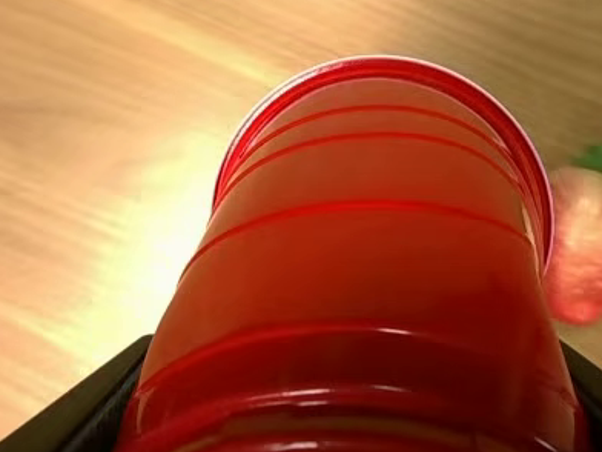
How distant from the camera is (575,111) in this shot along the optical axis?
270mm

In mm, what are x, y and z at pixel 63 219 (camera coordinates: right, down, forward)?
(-115, -4, 301)

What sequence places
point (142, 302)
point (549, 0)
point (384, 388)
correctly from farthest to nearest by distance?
point (142, 302) → point (549, 0) → point (384, 388)

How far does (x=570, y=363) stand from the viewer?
0.257 ft

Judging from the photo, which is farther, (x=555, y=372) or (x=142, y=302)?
(x=142, y=302)

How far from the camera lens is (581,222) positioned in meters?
0.236

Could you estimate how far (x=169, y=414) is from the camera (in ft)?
0.231

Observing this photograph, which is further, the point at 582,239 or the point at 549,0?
the point at 549,0

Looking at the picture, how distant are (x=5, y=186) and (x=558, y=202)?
257 mm

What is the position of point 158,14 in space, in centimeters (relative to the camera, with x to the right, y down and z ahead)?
(-6.7, -10.0, 28.0)

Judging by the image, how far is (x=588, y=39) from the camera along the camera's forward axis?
26.4 centimetres

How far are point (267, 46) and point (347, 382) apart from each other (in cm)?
23.7

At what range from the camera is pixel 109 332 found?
309 mm

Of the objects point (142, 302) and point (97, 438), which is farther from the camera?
point (142, 302)

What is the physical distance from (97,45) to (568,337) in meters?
0.267

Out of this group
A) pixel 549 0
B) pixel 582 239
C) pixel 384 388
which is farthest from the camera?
pixel 549 0

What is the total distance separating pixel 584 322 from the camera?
26.4cm

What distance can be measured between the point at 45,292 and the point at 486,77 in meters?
0.238

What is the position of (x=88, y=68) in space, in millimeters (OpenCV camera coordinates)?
(-101, -75, 287)

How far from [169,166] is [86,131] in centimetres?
4.3

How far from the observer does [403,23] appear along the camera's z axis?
271 millimetres

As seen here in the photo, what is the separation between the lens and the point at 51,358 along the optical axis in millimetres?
314
